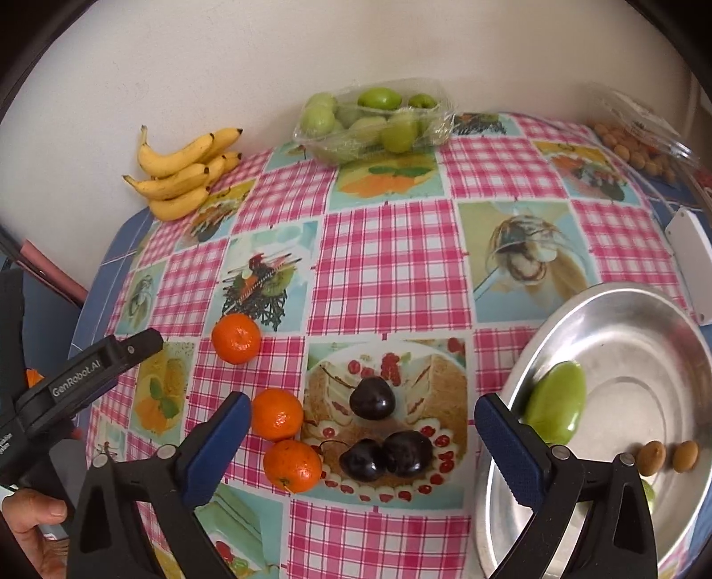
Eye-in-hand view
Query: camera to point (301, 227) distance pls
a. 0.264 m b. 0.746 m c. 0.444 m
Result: a
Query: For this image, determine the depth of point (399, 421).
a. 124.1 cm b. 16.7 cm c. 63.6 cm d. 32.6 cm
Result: b
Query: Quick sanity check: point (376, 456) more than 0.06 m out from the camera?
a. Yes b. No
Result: a
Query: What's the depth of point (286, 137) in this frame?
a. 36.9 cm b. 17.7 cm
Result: a
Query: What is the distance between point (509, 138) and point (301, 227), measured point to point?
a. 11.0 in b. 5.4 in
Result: a
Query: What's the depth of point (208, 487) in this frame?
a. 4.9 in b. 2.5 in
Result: b
